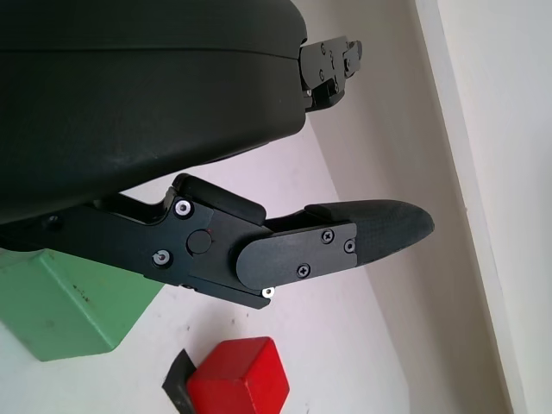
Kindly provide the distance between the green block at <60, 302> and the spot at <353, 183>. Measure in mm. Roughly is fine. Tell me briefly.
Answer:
Around 564 mm.
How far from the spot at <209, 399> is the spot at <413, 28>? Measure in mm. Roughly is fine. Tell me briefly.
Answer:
About 537 mm apart.
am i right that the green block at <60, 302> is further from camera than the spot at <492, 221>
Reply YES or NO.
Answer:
NO
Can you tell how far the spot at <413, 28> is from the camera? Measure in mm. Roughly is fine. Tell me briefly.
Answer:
Depth: 496 mm.
